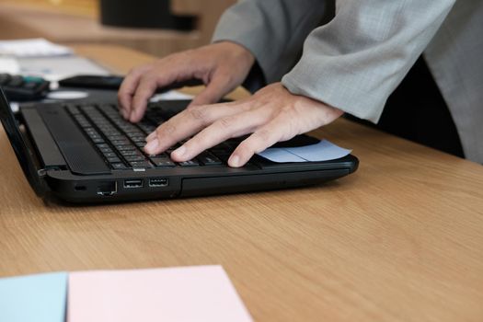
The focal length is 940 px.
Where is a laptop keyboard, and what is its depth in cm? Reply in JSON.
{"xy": [133, 139], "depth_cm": 100.8}
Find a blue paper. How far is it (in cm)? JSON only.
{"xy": [305, 153], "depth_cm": 98.1}
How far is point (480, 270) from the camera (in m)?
0.81
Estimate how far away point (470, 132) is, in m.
1.16
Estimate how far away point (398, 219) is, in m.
0.90
